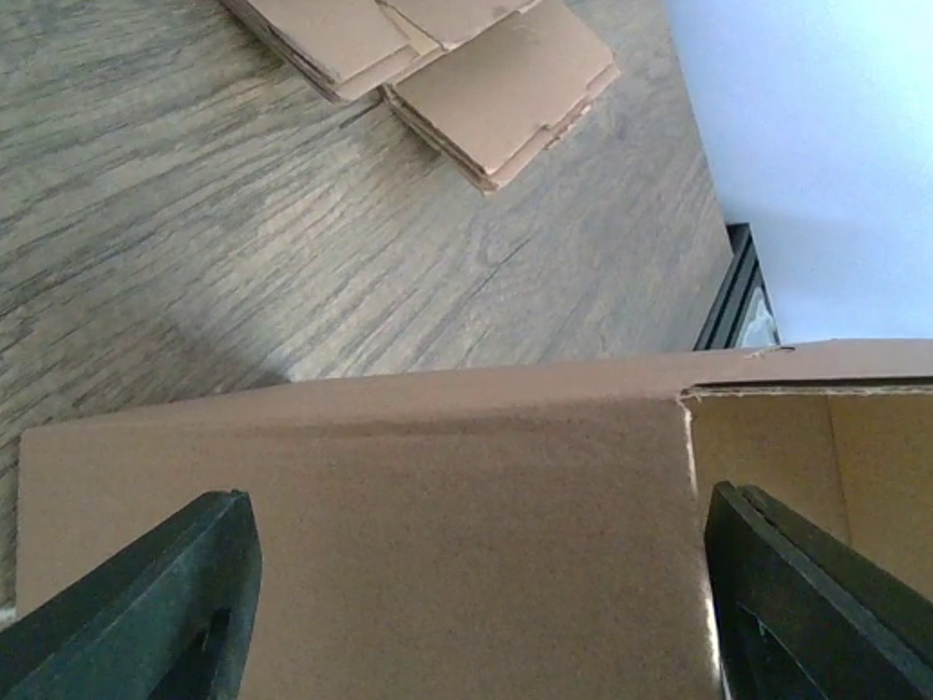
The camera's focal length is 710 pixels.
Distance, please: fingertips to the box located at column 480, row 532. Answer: 0.003 m
